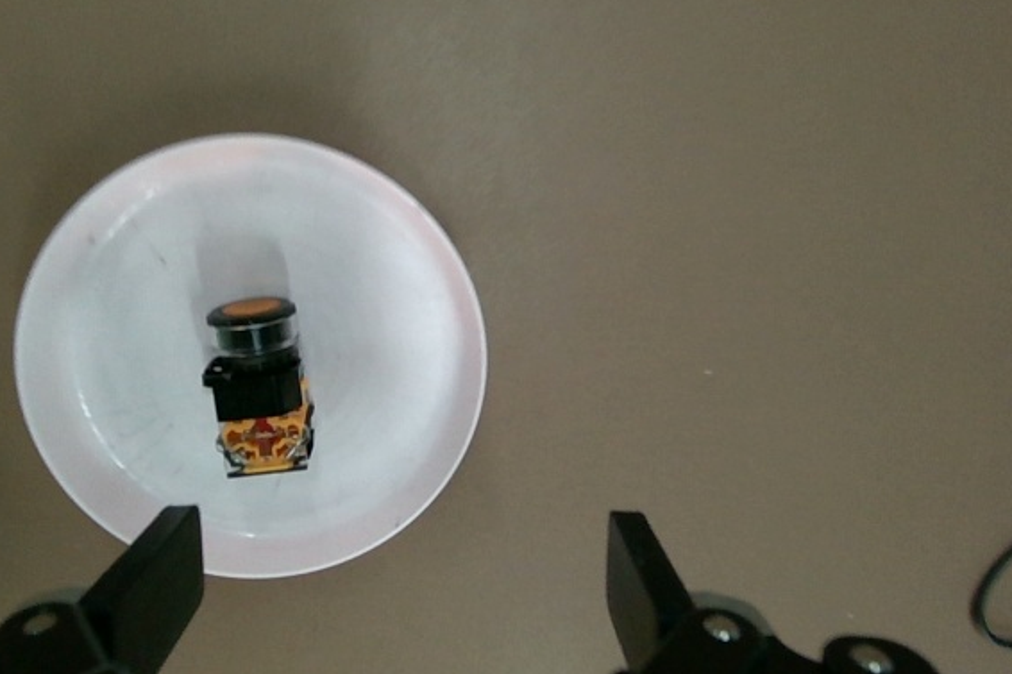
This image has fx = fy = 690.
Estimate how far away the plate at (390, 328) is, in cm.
27.7
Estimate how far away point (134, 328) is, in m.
0.28
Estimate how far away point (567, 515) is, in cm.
32.4
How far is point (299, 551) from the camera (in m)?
0.30
